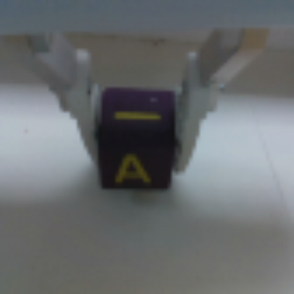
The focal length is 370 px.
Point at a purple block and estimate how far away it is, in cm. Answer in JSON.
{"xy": [134, 134], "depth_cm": 17.0}
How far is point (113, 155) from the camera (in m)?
0.176
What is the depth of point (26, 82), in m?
0.234
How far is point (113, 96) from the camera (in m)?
0.179
